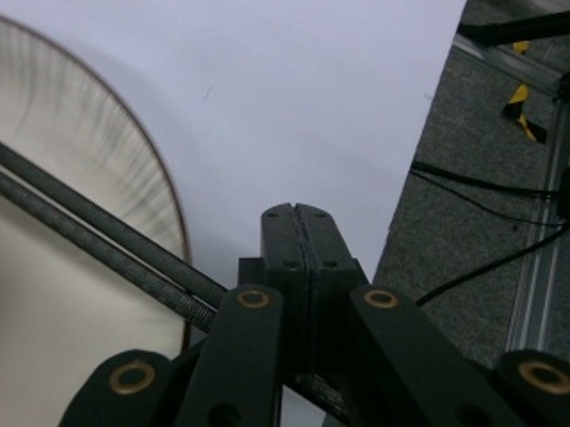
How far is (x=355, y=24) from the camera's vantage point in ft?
0.576

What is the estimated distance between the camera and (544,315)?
2.836ft

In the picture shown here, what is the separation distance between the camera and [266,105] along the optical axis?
154 millimetres

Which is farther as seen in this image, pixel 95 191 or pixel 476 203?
pixel 476 203

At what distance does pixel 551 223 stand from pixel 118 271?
3.465 ft

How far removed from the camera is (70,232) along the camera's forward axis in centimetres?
8.8

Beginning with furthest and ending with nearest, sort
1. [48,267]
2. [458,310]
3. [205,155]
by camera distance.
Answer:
1. [458,310]
2. [205,155]
3. [48,267]

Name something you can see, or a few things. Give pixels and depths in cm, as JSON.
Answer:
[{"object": "chopsticks", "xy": [61, 209], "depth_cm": 8.9}]

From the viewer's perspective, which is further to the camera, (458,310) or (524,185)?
(524,185)

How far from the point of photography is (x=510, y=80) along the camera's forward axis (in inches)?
40.17

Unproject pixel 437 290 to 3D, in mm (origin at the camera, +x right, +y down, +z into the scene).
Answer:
(311, 159, 816)

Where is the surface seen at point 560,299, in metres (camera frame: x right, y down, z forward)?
(0.601, 0.189, 0.885)

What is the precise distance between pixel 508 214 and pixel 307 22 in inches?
35.01

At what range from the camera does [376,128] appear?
16.2 centimetres

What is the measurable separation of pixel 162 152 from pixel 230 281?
54 millimetres

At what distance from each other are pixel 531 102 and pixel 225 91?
1.102 meters

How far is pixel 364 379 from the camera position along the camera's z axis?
69 mm

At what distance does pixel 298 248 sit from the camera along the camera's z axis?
0.090 m
